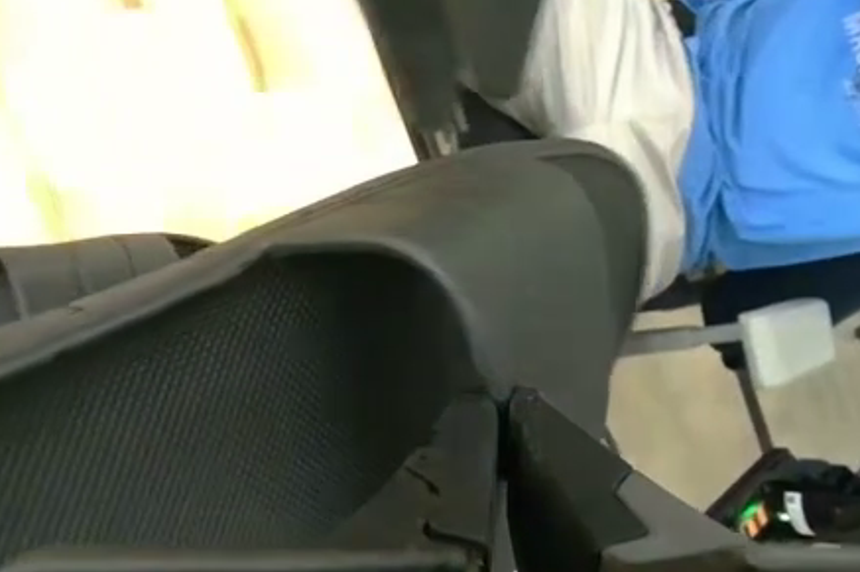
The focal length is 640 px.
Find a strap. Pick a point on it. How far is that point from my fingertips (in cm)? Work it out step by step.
Where the fingertips would meet: at (510, 421), depth: about 11.0 cm
Strap: at (63, 272), depth: about 27.0 cm
Forward = object depth - fingertip depth = 27.0 - 11.0 = 16.0 cm
Right of the fingertips: about -17.5 cm
Down from the fingertips: about -3.5 cm
Total distance = sqrt(forward^2 + right^2 + down^2) = sqrt(16.0^2 + (-17.5)^2 + (-3.5)^2) = 24.0 cm
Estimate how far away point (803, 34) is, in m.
0.775
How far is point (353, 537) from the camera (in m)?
0.060
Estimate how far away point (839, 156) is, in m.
0.788
